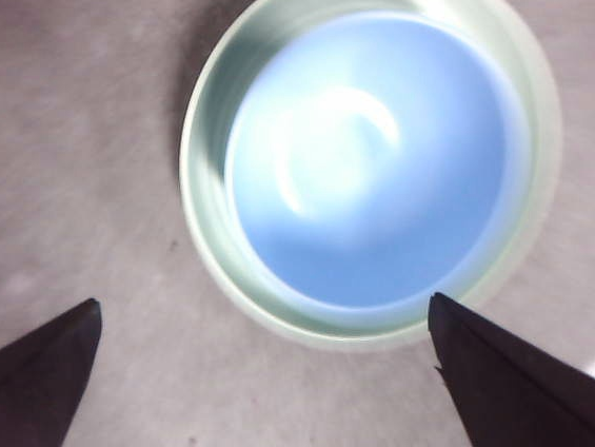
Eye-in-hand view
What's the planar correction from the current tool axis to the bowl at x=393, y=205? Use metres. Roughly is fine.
0.07 metres to the right; 0.03 metres down
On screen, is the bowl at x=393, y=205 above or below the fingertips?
above
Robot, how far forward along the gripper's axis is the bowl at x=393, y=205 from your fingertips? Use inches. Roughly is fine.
5 inches
